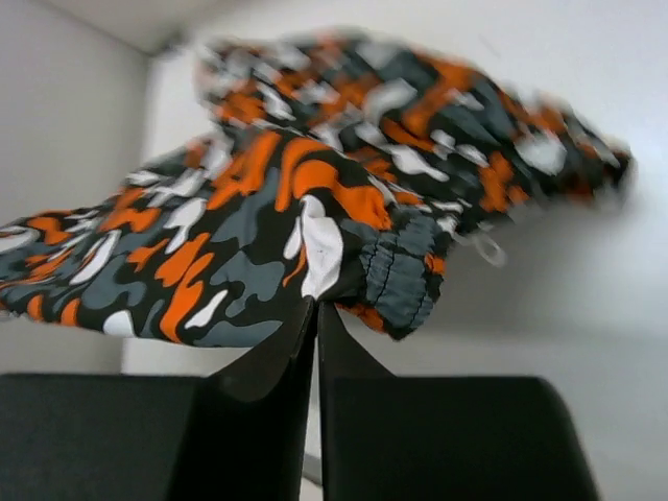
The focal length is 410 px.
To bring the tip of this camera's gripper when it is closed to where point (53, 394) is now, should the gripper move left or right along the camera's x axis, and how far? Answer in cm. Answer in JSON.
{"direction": "left", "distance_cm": 1.7}

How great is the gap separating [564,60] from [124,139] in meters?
0.85

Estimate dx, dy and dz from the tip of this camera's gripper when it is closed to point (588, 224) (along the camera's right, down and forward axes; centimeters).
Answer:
(21.8, -4.3, 18.8)

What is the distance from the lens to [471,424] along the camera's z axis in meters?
0.03

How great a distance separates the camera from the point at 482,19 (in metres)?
0.40

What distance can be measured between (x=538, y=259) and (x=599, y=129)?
0.385 ft

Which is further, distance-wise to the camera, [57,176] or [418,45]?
[57,176]

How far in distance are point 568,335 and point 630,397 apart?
0.06m

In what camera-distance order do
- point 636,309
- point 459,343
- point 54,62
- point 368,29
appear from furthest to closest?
point 54,62 → point 368,29 → point 459,343 → point 636,309

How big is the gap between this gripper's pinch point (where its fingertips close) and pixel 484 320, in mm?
281

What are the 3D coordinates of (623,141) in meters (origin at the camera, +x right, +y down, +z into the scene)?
(0.233, -0.093, 0.325)

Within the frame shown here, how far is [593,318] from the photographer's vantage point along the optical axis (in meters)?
0.33

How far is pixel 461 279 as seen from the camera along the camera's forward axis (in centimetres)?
39.9

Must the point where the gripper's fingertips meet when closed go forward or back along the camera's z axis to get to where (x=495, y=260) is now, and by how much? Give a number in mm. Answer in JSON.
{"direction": "forward", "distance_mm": 229}

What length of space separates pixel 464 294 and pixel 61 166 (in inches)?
31.55

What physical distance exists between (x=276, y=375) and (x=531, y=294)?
0.34 metres

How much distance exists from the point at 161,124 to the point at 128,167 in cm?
15.0

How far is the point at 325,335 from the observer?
10.2cm

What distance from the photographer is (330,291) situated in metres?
0.14

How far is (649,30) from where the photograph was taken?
32.0 cm

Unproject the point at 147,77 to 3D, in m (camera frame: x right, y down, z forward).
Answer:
(-0.378, -0.363, 0.821)

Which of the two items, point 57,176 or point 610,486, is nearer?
point 610,486

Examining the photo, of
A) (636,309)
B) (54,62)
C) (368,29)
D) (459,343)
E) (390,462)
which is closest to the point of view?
(390,462)

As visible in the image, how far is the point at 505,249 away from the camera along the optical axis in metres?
0.38

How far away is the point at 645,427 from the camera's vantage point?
1.012ft

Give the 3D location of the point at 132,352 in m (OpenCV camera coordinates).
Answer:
(-0.393, 0.185, 0.788)

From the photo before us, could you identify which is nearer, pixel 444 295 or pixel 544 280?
pixel 544 280
